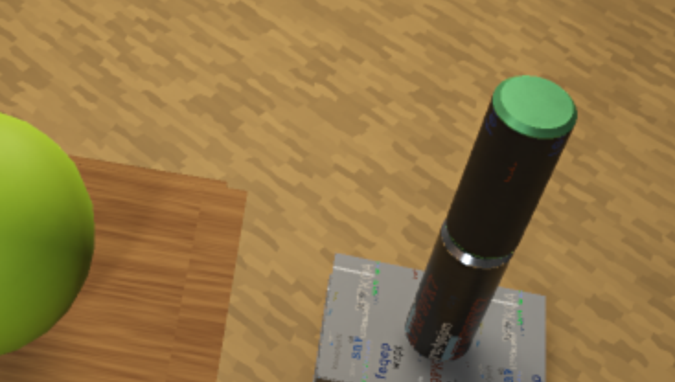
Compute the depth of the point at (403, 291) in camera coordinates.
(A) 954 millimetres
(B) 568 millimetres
(A) 954 millimetres
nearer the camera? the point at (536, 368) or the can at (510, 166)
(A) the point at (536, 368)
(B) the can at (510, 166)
(B) the can at (510, 166)
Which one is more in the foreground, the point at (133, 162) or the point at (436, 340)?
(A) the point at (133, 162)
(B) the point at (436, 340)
(B) the point at (436, 340)
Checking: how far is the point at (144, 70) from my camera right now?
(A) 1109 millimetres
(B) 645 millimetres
(A) 1109 millimetres
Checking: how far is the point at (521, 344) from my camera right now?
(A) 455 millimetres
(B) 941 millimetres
(B) 941 millimetres
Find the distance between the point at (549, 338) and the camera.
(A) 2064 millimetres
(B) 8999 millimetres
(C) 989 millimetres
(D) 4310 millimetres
(C) 989 millimetres
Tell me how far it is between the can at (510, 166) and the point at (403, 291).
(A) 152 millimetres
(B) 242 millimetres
(B) 242 millimetres
